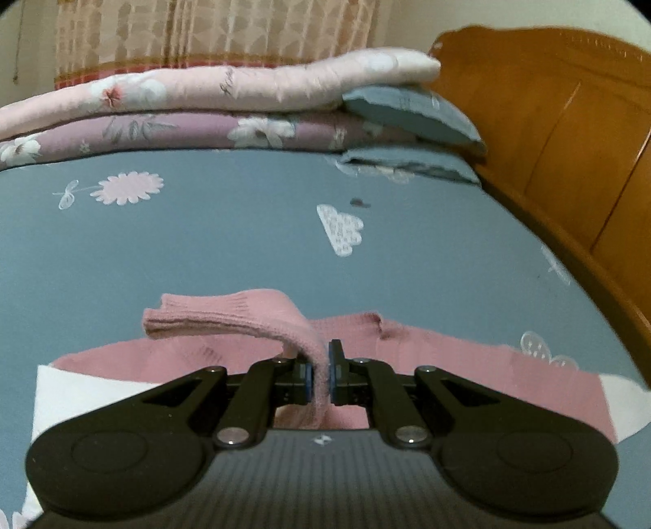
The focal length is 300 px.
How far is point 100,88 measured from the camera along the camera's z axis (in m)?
0.510

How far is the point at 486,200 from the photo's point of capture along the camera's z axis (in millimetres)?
709

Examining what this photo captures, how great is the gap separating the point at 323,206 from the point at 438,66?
523mm

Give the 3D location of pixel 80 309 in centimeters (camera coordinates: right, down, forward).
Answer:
(-25.8, 3.7, 24.7)

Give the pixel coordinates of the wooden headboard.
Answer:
(570,134)

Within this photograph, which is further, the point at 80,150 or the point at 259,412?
the point at 80,150

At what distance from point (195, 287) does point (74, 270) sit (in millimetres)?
174

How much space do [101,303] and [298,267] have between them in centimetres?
23.4

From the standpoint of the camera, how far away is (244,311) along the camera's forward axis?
117 millimetres

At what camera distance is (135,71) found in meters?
1.400

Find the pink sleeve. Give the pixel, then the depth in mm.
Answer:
(228, 315), 112 mm

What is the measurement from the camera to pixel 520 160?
25.47 inches

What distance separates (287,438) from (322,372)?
0.051 m

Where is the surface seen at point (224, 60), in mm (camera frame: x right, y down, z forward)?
(-627, -1387, 1520)

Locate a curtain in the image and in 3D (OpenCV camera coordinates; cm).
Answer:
[212,36], at (-69.9, -152.1, 139.4)

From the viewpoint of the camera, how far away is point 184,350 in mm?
236

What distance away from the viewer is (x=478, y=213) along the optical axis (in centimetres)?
62.1

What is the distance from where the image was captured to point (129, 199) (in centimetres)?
42.4

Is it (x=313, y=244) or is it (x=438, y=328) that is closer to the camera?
(x=438, y=328)
